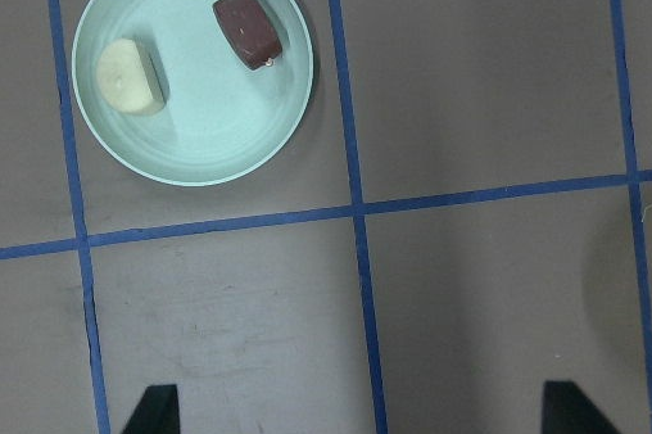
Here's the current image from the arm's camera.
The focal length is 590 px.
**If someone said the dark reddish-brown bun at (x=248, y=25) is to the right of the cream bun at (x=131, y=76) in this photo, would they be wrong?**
no

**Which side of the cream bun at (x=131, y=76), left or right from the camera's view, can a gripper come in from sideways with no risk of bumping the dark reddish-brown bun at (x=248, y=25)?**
left

